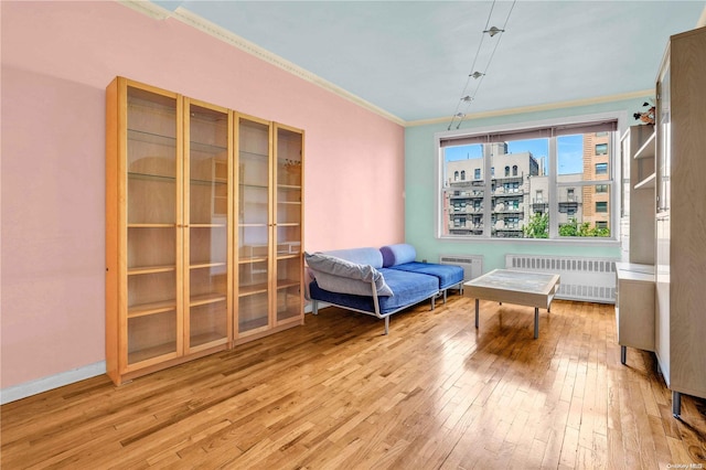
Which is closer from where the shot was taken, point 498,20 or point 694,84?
point 694,84

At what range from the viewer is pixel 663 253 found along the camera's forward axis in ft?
7.29

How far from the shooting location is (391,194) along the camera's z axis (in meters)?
5.87

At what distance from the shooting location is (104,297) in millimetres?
2568

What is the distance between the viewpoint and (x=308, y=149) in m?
4.24

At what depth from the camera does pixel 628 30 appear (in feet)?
10.1

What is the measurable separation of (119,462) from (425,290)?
3224 millimetres

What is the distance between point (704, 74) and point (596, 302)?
362 cm

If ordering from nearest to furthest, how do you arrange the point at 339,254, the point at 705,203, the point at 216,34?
the point at 705,203, the point at 216,34, the point at 339,254

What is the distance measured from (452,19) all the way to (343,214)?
2.62m

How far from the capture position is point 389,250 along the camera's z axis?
529cm

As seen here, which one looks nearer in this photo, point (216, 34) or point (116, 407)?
point (116, 407)

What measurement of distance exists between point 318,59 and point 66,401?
3574 mm

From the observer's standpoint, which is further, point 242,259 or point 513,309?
point 513,309

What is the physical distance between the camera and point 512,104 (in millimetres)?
5008

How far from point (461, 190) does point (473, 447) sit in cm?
466

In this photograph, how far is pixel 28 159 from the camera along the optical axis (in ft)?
7.27

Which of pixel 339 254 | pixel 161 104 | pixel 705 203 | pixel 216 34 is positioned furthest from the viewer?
pixel 339 254

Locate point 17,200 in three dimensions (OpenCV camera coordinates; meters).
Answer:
(-2.11, -0.22, 2.19)

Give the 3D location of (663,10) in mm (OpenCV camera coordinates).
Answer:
(2494, -1803, 2793)

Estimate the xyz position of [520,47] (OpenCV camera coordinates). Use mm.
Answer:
(1620, -1812, 3371)

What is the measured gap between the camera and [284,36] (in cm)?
324

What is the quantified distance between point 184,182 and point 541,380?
3055mm
